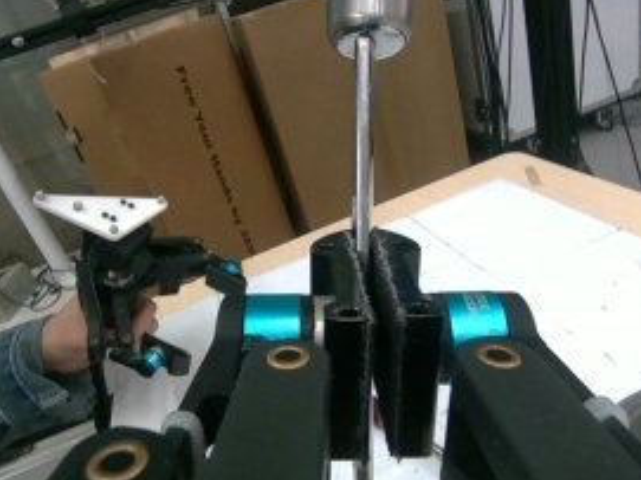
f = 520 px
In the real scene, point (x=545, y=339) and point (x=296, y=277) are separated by 28cm, point to point.
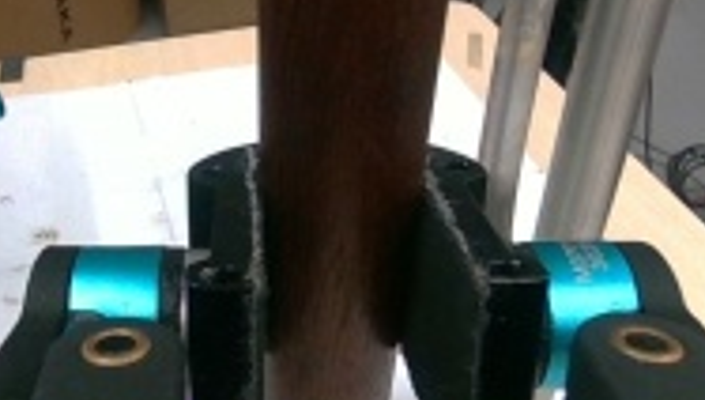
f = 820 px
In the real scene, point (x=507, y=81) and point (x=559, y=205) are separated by 7cm, point to point.
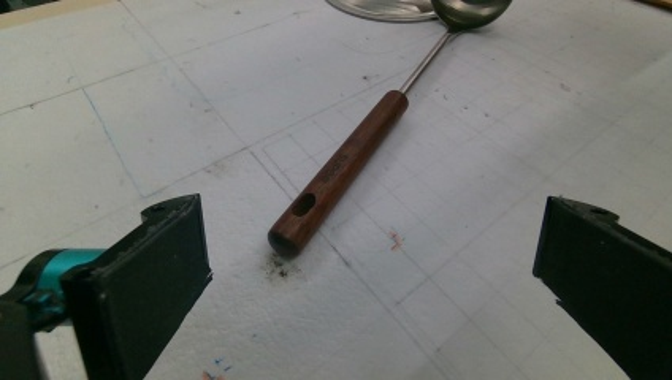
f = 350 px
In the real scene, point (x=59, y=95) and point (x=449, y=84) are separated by 28cm, point to point.
